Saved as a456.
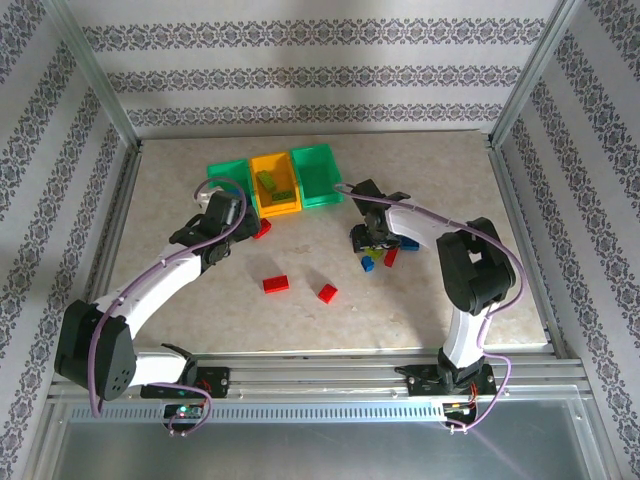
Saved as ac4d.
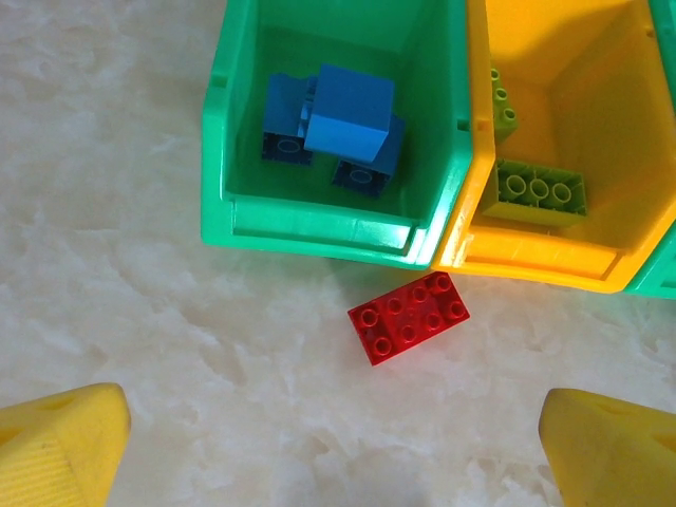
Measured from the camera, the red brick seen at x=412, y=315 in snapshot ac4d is twenty-three centimetres away.
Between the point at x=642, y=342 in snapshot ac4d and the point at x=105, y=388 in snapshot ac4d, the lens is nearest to the point at x=105, y=388 in snapshot ac4d.
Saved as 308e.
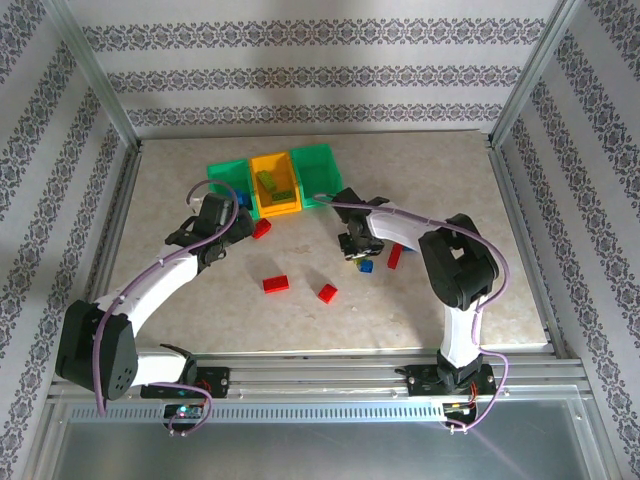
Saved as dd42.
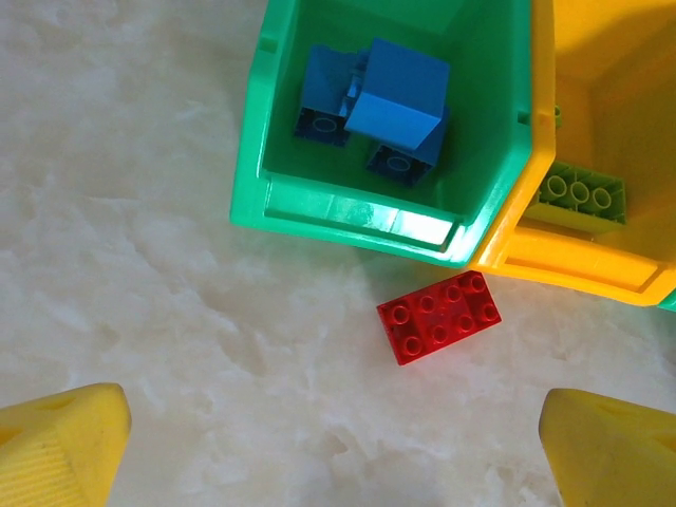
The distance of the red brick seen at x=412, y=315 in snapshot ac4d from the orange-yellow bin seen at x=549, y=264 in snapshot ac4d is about eight centimetres.
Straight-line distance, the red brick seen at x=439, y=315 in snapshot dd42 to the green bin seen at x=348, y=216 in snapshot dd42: seven centimetres.
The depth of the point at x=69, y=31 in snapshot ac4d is twenty-six centimetres.
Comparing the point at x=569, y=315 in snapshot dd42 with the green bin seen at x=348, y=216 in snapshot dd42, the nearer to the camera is the green bin seen at x=348, y=216 in snapshot dd42.
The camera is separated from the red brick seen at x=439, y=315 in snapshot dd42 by twenty-one centimetres.
